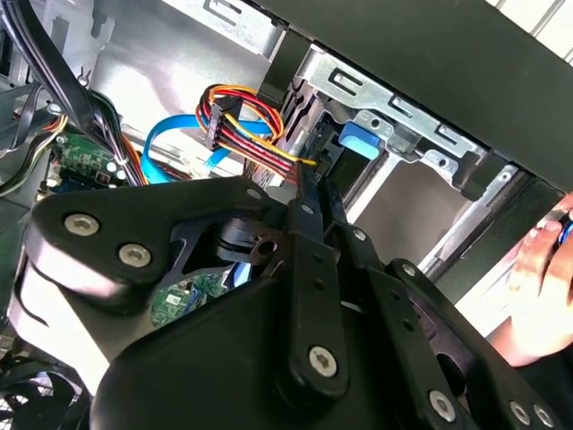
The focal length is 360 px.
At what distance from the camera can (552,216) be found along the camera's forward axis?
34.4cm

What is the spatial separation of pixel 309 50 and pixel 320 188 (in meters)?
0.056

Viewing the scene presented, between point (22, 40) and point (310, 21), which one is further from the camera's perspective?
point (22, 40)

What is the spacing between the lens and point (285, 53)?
4.68 inches

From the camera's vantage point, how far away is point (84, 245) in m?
0.069

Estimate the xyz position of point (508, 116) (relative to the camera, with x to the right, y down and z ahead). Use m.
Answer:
(0.081, -0.035, 0.128)

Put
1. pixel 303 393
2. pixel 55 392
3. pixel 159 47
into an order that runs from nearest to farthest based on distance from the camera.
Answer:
pixel 303 393 → pixel 159 47 → pixel 55 392

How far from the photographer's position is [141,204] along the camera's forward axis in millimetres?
87

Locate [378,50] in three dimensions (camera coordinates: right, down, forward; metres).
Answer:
(0.030, -0.053, 0.116)

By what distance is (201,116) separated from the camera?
15.6 cm

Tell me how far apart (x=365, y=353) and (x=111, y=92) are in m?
0.286

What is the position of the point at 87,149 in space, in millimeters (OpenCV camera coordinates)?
(-163, -52, 290)

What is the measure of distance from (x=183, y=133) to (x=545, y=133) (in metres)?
0.248

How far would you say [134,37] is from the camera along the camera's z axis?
10.41 inches

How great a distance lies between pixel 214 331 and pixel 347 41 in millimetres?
96

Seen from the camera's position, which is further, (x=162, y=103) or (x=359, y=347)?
(x=162, y=103)

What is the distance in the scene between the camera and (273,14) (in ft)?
0.365

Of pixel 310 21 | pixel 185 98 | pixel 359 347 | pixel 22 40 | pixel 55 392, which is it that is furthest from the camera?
pixel 55 392

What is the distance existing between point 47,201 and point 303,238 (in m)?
0.063

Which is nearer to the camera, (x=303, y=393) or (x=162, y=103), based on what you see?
(x=303, y=393)

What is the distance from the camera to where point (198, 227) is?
0.320 feet

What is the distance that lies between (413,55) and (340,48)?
2.4 centimetres

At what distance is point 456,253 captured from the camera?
0.526 ft
